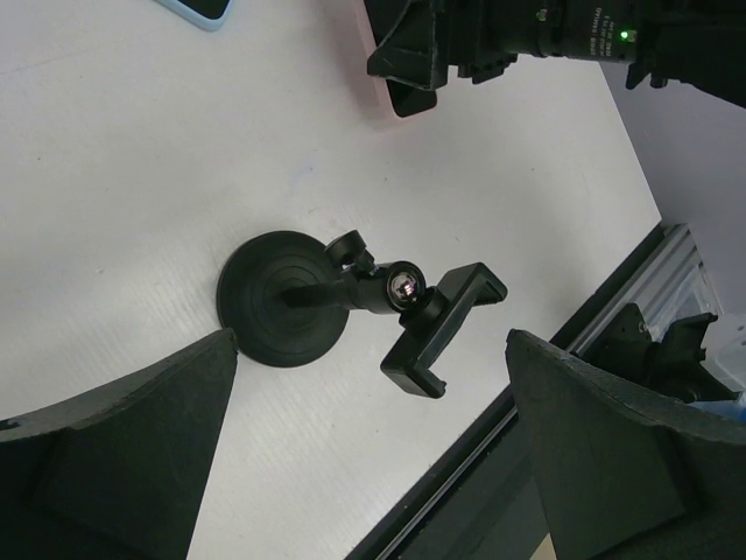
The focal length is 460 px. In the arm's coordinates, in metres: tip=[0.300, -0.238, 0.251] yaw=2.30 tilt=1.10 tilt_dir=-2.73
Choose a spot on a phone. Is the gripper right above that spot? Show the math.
Phone: pixel (203, 18)
Going straight down, the gripper lands at: (213, 341)
Error right in the image ≈ -0.024 m
Error up in the image ≈ 0.249 m
Image right, in the arm's axes = (cos(yaw), sin(yaw)) = (cos(2.30), sin(2.30)) = (-0.666, 0.746)
Image up, in the arm's axes = (-sin(yaw), cos(yaw)) = (-0.746, -0.666)
Move = error right × image right + error up × image up = -0.024 × (-0.666, 0.746) + 0.249 × (-0.746, -0.666) = (-0.170, -0.184) m
New position = tip + move = (0.300, -0.238) + (-0.170, -0.184) = (0.130, -0.422) m
Length of the move = √((-0.170)² + (-0.184)²) = 0.251 m
Lined up (within 0.02 m)? 0.251 ≥ 0.02, so no
